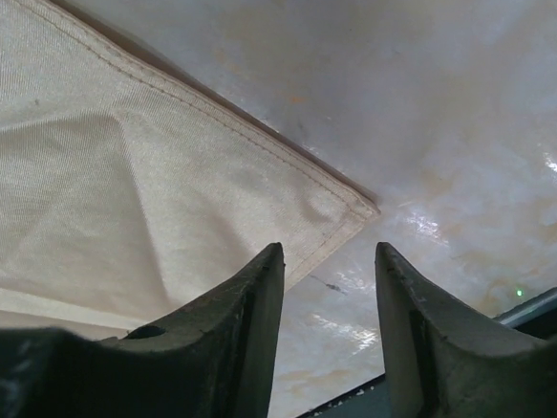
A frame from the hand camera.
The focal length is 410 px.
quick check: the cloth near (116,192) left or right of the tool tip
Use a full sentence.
To center on the cloth, the arm must translate left.

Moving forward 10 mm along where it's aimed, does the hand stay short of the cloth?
Yep

